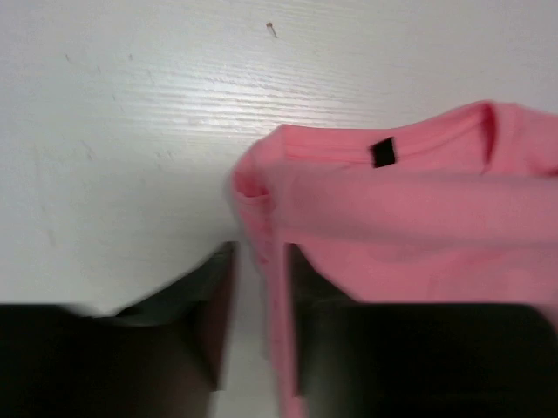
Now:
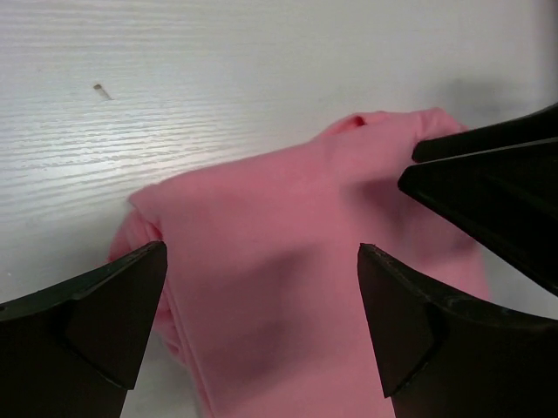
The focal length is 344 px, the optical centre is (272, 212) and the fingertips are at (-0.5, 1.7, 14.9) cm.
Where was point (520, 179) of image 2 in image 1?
out of view
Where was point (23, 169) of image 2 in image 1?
[198, 78]
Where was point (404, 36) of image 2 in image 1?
out of view
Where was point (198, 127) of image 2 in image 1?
[338, 78]
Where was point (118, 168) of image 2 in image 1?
[265, 96]
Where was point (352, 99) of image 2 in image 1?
[488, 86]
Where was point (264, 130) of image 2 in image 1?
[396, 94]
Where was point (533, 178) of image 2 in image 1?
out of view
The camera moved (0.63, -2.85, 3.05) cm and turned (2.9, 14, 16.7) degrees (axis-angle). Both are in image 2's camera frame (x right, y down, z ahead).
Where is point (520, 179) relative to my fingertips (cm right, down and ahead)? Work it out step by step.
In image 1: out of view, so can't triangulate
Depth ≈ 13.5 cm
Right of the camera ≈ 9.9 cm
Down from the camera ≈ -1.3 cm
From the fingertips = (right, down, depth) − fingertips = (9.9, -1.3, 13.5) − (-0.5, 1.7, 14.9) = (10.4, -3.0, -1.4) cm
Is that point where the fingertips would close? no
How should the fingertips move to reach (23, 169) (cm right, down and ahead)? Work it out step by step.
In image 1: (198, 78)
Lens distortion: too large to triangulate
Depth ≈ 16.8 cm
Right of the camera ≈ -12.4 cm
Down from the camera ≈ -2.1 cm
From the fingertips = (right, down, depth) − fingertips = (-12.4, -2.1, 16.8) − (-0.5, 1.7, 14.9) = (-11.9, -3.8, 1.9) cm
Is that point where the fingertips would close? no
